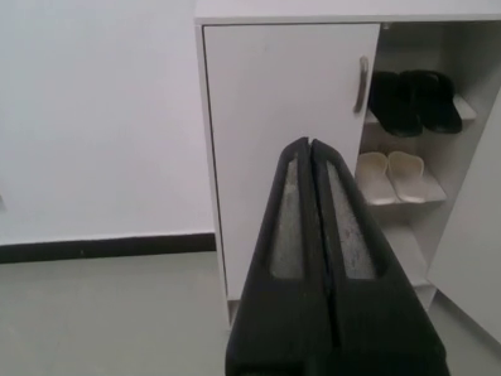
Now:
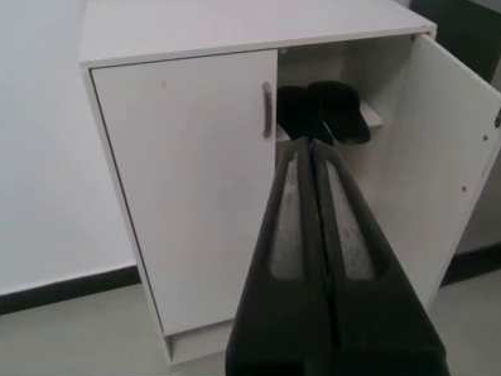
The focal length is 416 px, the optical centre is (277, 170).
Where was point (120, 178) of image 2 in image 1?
[214, 135]
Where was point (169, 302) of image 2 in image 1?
[239, 266]
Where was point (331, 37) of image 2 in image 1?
[437, 16]
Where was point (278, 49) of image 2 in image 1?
[381, 24]
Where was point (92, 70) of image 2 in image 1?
[205, 26]
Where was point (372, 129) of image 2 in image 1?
[465, 122]
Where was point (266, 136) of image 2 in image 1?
[356, 113]
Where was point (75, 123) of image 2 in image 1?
[174, 88]
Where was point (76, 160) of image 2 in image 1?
[170, 124]
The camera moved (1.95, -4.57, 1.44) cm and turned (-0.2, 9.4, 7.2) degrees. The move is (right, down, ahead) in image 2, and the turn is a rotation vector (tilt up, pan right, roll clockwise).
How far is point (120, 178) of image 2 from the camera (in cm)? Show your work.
Same point in image 1: (214, 135)
Lens distortion: small
With the camera's turn undone = (214, 135) rotated by (0.2, -9.4, -7.2) degrees = (138, 145)
Disparity in y = 145 − 178 = -33 px
Pixels from centre = 145 − 170 = -25 px
Depth = (focal length × move down − pixels from centre × move ahead) ÷ disparity = (416 × (-4.57) − (-25) × 1.44) ÷ (-33) = (-1901.12 − (-36)) ÷ (-33) = -1865.12 ÷ (-33) = 56.5 cm
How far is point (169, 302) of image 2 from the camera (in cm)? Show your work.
Same point in image 1: (239, 266)
Lens distortion: small
With the camera's turn undone = (239, 266) rotated by (0.2, -9.4, -7.2) degrees = (182, 275)
Disparity in y = 275 − 302 = -27 px
Pixels from centre = 275 − 170 = 105 px
Depth = (focal length × move down − pixels from centre × move ahead) ÷ disparity = (416 × (-4.57) − 105 × 1.44) ÷ (-27) = (-1901.12 − 151.2) ÷ (-27) = -2052.32 ÷ (-27) = 76.0 cm
